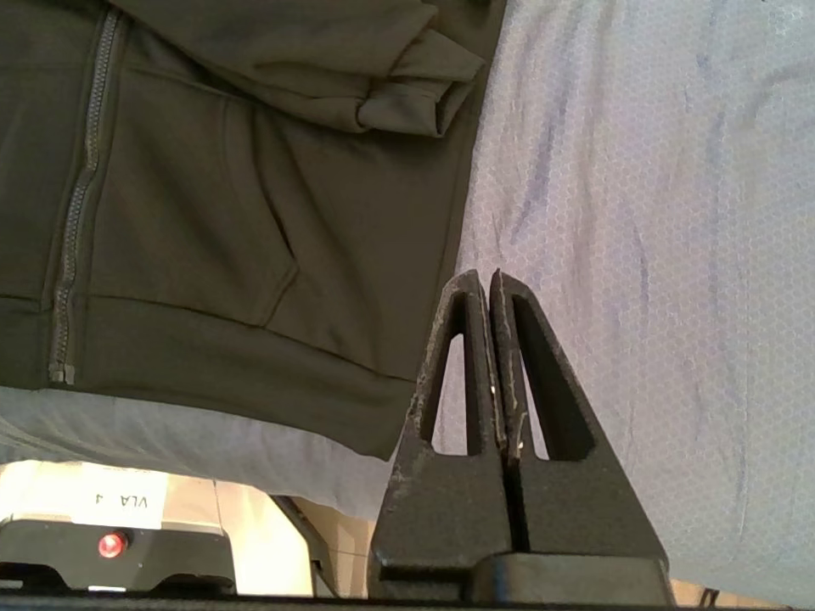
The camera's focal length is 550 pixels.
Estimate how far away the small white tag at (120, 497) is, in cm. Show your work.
Actual span ~ 11.4 cm
Opposite edges: (77, 492), (164, 503)
Span in the image = sqrt((164 - 77)**2 + (503 - 492)**2) = 88 px
Depth = focal length * actual span / span in the image = 550 * 11.4 / 88 = 71.2 cm
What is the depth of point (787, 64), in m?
0.395
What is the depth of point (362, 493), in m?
0.347
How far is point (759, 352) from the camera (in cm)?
34.9
